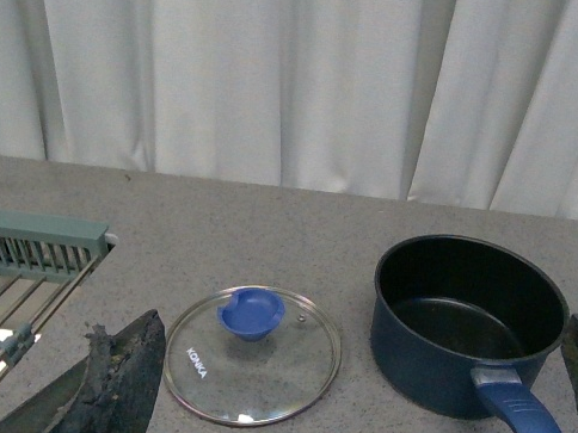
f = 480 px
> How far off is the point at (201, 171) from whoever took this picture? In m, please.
0.76 m or so.
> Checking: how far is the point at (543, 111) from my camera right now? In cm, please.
Roughly 60 cm.
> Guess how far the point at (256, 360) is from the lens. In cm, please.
It's roughly 44 cm from the lens.
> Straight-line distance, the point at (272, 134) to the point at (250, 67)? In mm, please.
That's roughly 99 mm.
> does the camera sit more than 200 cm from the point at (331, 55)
No
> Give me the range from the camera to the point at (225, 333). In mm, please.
Approximately 475 mm.
